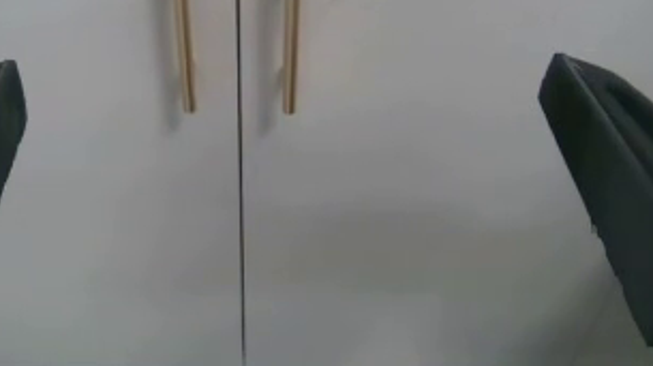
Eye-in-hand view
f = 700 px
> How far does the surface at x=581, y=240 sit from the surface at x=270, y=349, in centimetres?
Around 39.1 cm.
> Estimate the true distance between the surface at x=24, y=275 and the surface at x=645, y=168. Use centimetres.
Around 77.0 cm.
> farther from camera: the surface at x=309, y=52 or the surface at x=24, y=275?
The surface at x=24, y=275.
